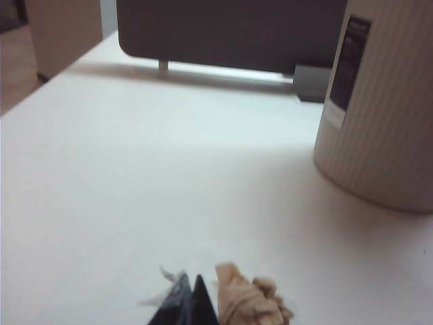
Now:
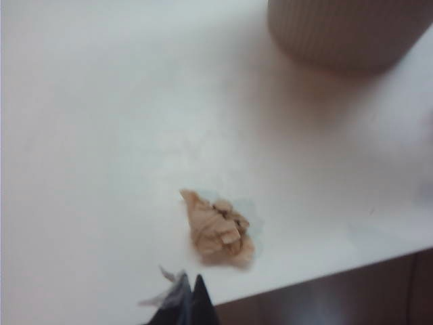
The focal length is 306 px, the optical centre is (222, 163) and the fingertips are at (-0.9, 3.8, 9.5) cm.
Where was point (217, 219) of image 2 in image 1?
[258, 295]
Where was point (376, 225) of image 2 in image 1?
out of view
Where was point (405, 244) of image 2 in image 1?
out of view
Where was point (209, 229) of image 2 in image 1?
[247, 304]
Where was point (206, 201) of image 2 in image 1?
[246, 277]
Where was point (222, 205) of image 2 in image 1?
[265, 280]
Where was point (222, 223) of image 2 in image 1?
[262, 301]
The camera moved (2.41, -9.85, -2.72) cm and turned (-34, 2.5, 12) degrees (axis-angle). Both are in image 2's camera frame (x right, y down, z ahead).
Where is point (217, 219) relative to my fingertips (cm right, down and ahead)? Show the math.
In image 1: (258, 295)
Lens distortion: small
With the camera's turn undone = (258, 295) rotated by (34, -2.5, -12) degrees = (249, 98)
Shift in y = 98 - 219 = -121 px
Pixels from centre = 98 - 163 = -65 px
Depth = (focal length * move down - pixels from centre * move ahead) / shift = (306 * (-9.85) - (-65) * (-2.72)) / (-121) = (-3014.1 - 176.8) / (-121) = -3190.9 / (-121) = 26.4 cm
Right of the camera = (x - centre x) * depth / focal length = (217 - 222) * 26.4 / 306 = -0.4 cm
Down from the camera = (y - centre y) * depth / focal length = (219 - 163) * 26.4 / 306 = 4.8 cm
From the fingertips = (right, down, depth) - fingertips = (-0.4, 4.8, 26.4) - (-0.9, 3.8, 9.5) = (0.5, 1.0, 16.9) cm
If I closed now, would that point be between the fingertips? no
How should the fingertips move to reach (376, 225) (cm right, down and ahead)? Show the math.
In image 1: out of view, so can't triangulate
Estimated depth ≈ 29.0 cm
Right of the camera = (x - centre x) * depth / focal length = (376 - 222) * 29.0 / 306 = 14.6 cm
Down from the camera = (y - centre y) * depth / focal length = (225 - 163) * 29.0 / 306 = 5.9 cm
From the fingertips = (right, down, depth) - fingertips = (14.6, 5.9, 29.0) - (-0.9, 3.8, 9.5) = (15.5, 2.1, 19.5) cm
If I closed now, would that point be between the fingertips? no
